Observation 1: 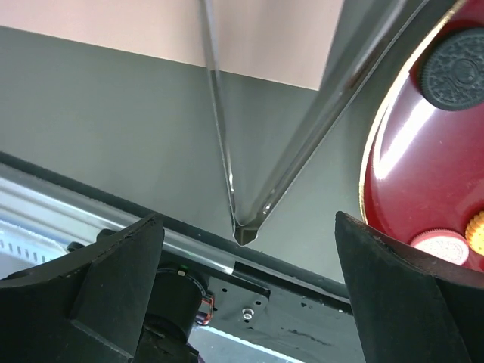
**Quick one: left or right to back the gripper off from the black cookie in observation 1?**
left

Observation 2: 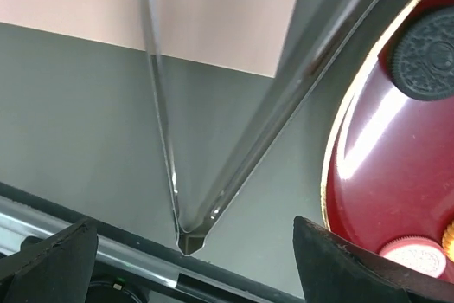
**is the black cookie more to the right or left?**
right

